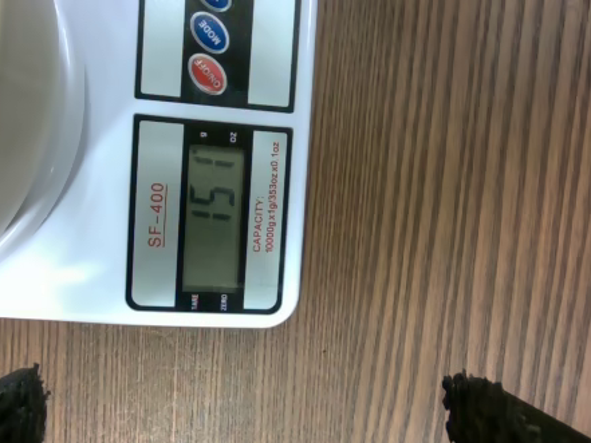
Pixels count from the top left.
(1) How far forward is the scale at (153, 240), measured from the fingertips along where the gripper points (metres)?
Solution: The scale at (153, 240): 0.07 m.
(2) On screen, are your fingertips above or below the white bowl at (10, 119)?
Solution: In the photo, the fingertips are below the white bowl at (10, 119).
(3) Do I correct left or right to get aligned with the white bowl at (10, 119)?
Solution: Going by the photo, left.
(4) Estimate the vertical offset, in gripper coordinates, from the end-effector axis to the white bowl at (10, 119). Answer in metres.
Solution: The gripper should go 0.06 m up.
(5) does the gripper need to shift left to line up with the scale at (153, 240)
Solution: yep
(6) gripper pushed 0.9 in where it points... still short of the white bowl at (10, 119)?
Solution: nope
